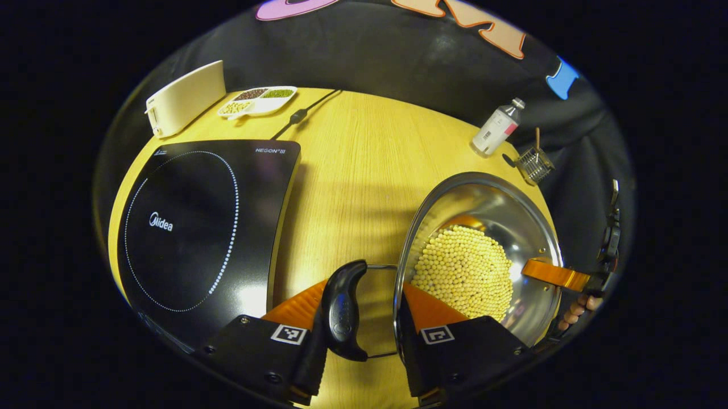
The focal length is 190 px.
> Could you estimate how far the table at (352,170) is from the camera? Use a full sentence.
Seen from the camera, the table at (352,170) lies at a depth of 231 mm.
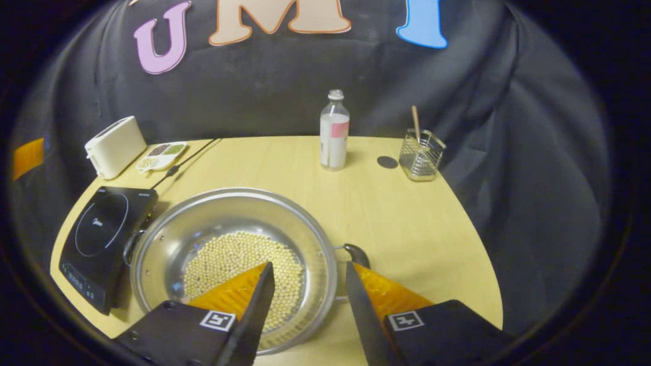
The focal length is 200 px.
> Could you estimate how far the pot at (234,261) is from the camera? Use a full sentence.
Seen from the camera, the pot at (234,261) lies at a depth of 255 mm.
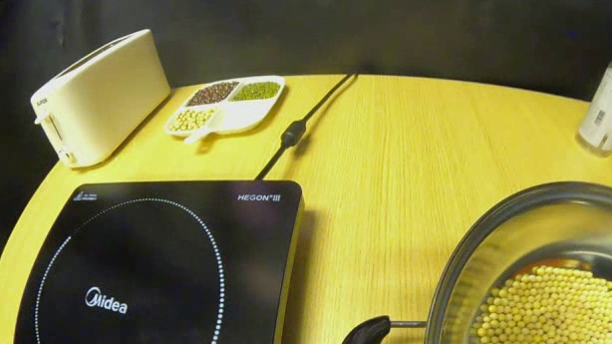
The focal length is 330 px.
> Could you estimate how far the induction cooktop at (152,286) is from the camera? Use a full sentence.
Seen from the camera, the induction cooktop at (152,286) lies at a depth of 186 mm.
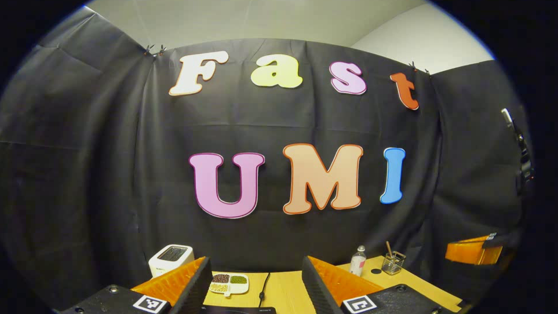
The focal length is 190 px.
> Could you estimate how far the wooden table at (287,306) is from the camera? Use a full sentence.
Seen from the camera, the wooden table at (287,306) lies at a depth of 410 mm.
